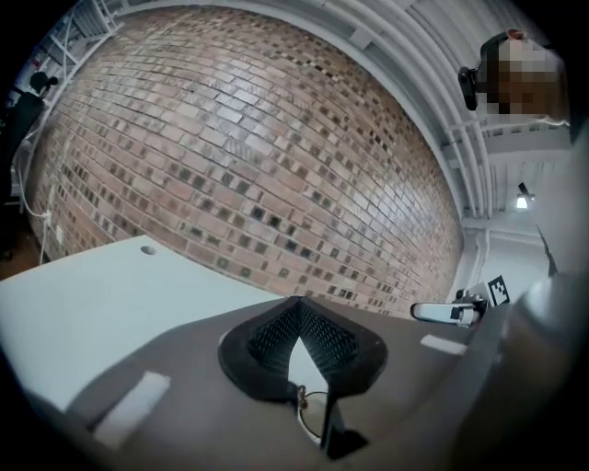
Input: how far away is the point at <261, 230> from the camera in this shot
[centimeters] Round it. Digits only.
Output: 55
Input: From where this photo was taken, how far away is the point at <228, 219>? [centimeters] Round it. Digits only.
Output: 50
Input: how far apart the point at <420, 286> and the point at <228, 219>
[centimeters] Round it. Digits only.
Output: 171
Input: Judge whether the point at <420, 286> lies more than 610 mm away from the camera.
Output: yes
